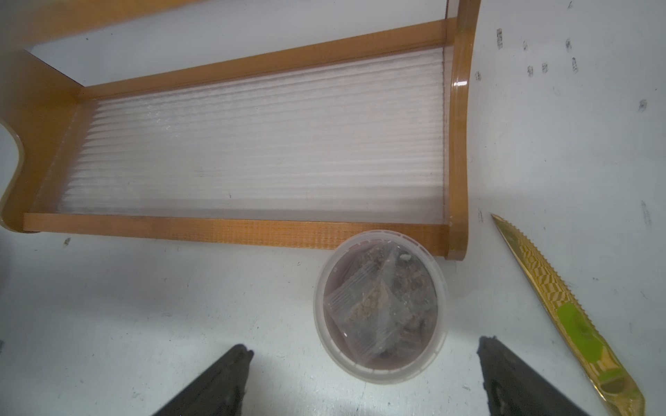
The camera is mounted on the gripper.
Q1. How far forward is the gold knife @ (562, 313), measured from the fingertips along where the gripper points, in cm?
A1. 4.9

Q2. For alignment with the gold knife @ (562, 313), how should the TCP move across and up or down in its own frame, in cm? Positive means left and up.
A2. -13.5, -3.4

